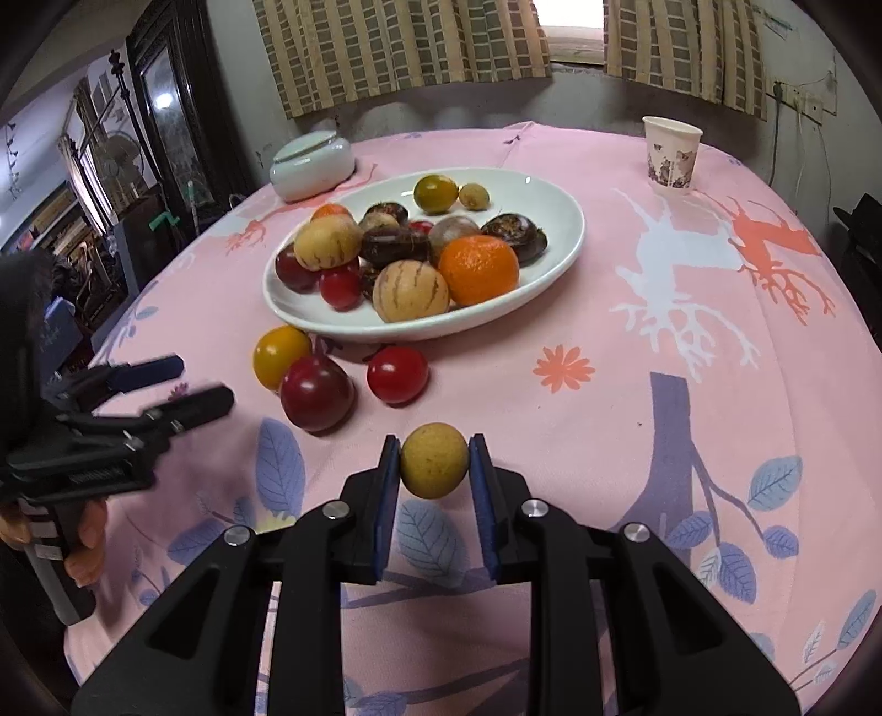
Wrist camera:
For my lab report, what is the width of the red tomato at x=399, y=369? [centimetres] 3.1 cm
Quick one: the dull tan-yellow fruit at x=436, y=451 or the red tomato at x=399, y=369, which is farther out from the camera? the red tomato
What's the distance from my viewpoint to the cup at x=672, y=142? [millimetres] 234 mm
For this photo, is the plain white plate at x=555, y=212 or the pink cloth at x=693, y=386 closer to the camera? the pink cloth
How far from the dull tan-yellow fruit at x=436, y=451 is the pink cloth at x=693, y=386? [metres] 0.146 m
